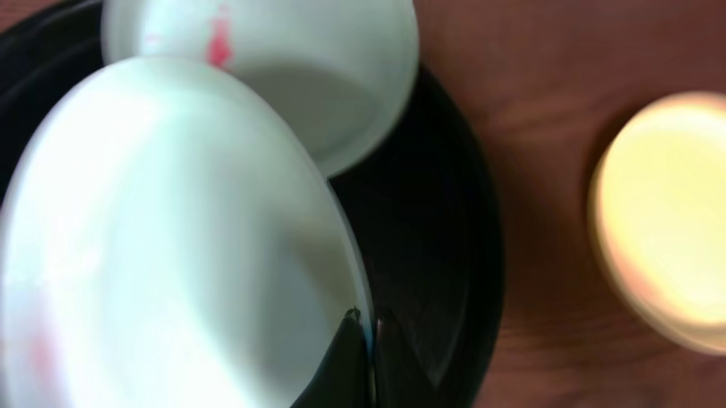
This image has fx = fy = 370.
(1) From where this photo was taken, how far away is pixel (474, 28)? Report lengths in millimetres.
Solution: 283 millimetres
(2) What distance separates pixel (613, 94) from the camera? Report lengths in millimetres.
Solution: 286 millimetres
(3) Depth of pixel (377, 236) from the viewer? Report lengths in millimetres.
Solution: 243 millimetres
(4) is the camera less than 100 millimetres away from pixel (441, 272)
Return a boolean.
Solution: false
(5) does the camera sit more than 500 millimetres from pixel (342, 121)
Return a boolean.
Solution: false
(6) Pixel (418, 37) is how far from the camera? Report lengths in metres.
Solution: 0.272 metres
